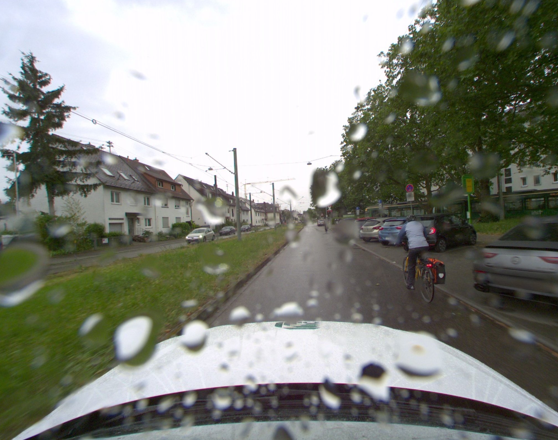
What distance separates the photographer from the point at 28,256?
64.5ft

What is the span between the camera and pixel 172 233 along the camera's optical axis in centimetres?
3761

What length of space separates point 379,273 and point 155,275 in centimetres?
608

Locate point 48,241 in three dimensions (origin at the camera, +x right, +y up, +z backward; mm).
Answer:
(-16535, -1517, -20328)

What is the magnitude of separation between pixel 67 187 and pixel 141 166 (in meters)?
22.2

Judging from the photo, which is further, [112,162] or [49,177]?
[112,162]

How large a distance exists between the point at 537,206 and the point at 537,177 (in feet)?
38.9

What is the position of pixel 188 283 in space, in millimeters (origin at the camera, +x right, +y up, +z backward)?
(-1927, -1354, -5913)

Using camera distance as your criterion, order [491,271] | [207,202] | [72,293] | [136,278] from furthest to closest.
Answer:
1. [207,202]
2. [136,278]
3. [72,293]
4. [491,271]

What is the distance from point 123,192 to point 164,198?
8880mm

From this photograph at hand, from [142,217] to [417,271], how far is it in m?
36.2

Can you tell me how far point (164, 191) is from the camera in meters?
41.0

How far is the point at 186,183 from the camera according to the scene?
188 feet

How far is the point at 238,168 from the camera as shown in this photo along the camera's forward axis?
20.2 m

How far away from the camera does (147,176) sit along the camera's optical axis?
3988cm

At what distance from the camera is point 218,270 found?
7.41m

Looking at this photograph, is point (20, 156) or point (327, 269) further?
point (20, 156)

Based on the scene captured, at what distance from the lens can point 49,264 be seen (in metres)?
16.7

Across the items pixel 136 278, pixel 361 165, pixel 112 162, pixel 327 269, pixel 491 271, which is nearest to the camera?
pixel 491 271

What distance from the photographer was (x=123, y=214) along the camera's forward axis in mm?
31862

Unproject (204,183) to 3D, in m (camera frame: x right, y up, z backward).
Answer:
(-18.97, 9.28, -70.10)

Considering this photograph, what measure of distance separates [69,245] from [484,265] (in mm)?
25886

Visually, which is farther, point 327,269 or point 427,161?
point 427,161
